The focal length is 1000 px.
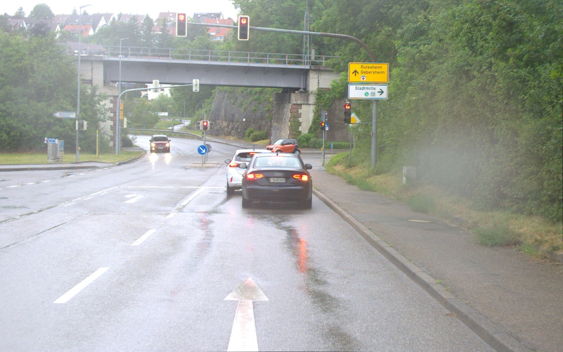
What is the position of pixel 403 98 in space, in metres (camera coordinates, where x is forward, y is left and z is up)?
(42.44, -5.23, 3.12)

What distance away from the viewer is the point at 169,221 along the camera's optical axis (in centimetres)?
2054

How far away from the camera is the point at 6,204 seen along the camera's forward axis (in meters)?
26.0

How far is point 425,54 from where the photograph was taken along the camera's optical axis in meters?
32.5

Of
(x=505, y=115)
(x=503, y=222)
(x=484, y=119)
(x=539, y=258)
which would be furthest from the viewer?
(x=484, y=119)

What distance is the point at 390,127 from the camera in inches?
1715

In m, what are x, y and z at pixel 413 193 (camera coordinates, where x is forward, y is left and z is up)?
(29.60, -3.96, -0.60)

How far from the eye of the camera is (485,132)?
76.0 ft

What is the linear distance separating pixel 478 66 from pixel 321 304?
1480 cm

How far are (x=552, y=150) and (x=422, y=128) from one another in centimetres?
1554

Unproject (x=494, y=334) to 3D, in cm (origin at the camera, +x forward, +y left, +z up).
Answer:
(812, -174, -130)

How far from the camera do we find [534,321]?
8797mm

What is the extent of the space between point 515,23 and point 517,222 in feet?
13.7

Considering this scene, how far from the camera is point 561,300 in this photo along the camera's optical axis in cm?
1033

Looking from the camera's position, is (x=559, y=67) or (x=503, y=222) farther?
(x=503, y=222)

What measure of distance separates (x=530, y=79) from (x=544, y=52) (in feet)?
2.37

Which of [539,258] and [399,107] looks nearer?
[539,258]

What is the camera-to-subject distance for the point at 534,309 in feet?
31.5

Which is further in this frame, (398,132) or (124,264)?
(398,132)

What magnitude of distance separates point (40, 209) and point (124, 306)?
46.8 ft

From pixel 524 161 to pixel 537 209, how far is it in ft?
8.20

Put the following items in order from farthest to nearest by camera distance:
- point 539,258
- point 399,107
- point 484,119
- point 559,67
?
point 399,107, point 484,119, point 559,67, point 539,258

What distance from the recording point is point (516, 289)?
10.8m
